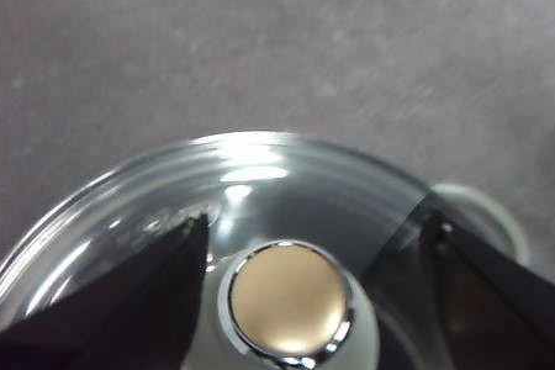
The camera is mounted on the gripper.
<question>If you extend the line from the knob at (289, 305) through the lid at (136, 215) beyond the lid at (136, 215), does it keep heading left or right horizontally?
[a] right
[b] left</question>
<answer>b</answer>
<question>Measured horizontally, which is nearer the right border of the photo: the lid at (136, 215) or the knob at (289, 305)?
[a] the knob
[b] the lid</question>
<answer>a</answer>
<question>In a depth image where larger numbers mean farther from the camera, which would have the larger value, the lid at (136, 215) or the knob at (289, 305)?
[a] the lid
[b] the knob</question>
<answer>a</answer>
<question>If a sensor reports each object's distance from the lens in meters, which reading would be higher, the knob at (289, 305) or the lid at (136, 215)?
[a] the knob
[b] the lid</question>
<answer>b</answer>
